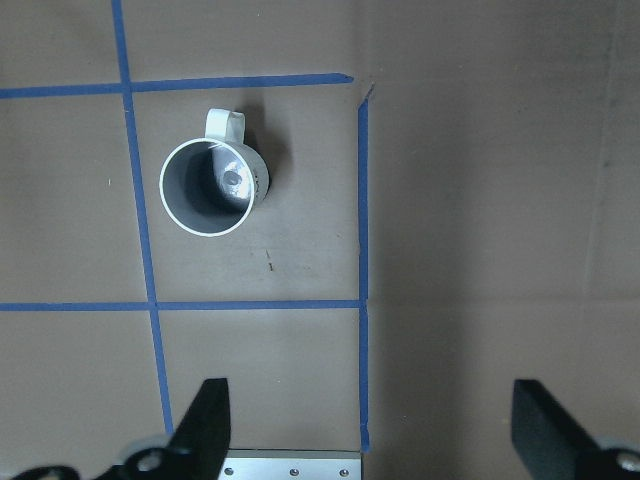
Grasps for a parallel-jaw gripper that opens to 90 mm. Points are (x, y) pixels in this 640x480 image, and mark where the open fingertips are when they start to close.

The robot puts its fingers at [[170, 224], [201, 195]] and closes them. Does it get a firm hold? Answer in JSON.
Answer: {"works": true}

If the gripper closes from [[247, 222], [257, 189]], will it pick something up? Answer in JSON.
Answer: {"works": false, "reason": "too_narrow"}

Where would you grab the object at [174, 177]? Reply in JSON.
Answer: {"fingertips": [[212, 153], [220, 128]]}

